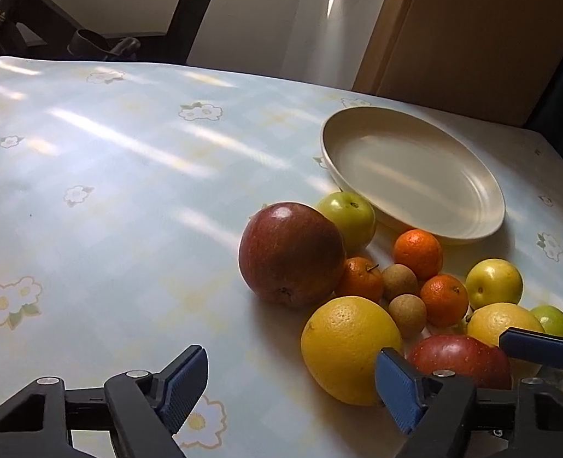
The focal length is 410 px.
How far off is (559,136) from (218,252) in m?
0.675

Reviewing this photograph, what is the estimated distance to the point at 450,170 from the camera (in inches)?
16.35

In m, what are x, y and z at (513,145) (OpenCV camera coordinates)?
(0.349, -0.131, 0.536)

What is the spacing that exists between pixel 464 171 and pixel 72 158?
393 mm

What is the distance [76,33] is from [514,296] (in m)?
0.687

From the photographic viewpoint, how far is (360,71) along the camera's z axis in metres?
0.592

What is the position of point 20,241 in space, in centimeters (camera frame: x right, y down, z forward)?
(-18.6, 0.6, 24.7)

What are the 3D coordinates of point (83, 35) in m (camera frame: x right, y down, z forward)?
(-0.336, -0.333, 0.576)

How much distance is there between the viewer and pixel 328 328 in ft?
0.678

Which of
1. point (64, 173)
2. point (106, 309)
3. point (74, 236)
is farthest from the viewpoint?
point (64, 173)

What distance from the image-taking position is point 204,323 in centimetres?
24.0

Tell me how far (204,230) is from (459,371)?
195mm

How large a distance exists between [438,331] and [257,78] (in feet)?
1.205

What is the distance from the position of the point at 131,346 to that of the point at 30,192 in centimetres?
16.2

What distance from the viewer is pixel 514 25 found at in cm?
48.0

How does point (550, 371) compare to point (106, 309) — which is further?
point (550, 371)

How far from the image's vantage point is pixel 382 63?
1.745ft

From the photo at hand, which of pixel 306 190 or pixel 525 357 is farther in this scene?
pixel 306 190

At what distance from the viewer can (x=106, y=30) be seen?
0.947 meters

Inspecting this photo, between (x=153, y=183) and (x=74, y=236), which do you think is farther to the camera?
(x=153, y=183)

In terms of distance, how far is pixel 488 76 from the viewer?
548 mm

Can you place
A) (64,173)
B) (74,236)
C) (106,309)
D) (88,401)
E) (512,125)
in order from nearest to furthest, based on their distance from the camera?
1. (88,401)
2. (106,309)
3. (74,236)
4. (64,173)
5. (512,125)

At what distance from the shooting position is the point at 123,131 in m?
0.354
